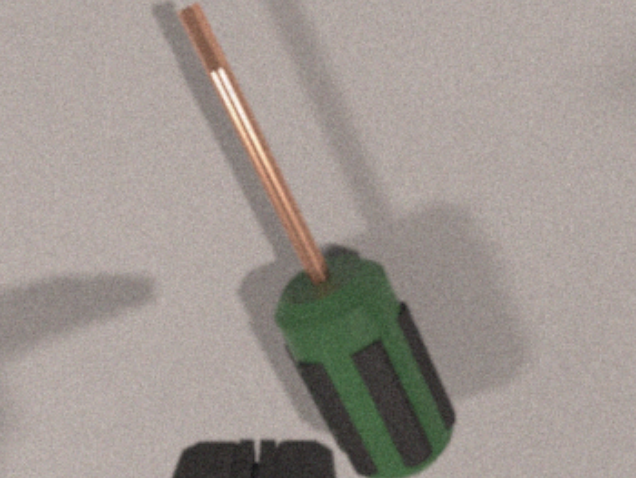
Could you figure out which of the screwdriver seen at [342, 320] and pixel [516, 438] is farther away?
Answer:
pixel [516, 438]
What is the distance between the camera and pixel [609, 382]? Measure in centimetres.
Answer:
about 15.8 centimetres
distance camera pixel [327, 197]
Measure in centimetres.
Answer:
about 14.5 centimetres
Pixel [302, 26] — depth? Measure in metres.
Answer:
about 0.133 metres
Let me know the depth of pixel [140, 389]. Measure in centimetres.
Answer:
about 16.4 centimetres
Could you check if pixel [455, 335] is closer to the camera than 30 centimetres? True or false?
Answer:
true
